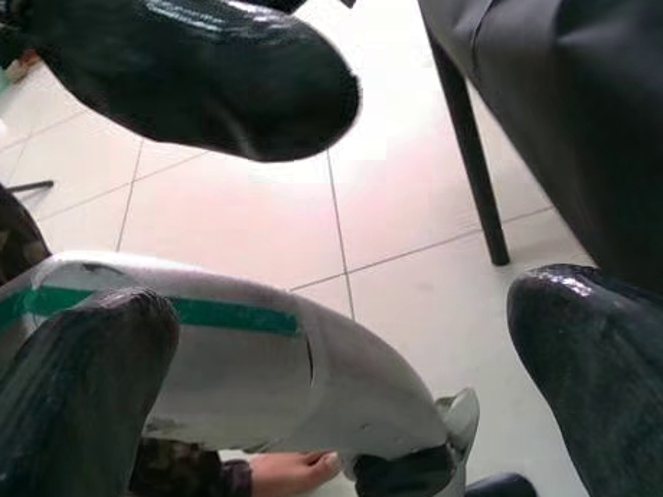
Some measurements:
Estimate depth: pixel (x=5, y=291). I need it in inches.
10.0 inches

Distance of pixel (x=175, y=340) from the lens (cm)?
10.9 centimetres

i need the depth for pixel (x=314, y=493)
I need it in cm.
85.0 centimetres

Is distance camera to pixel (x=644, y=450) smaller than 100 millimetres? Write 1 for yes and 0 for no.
1

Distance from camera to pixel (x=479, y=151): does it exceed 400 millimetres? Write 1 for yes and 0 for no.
1

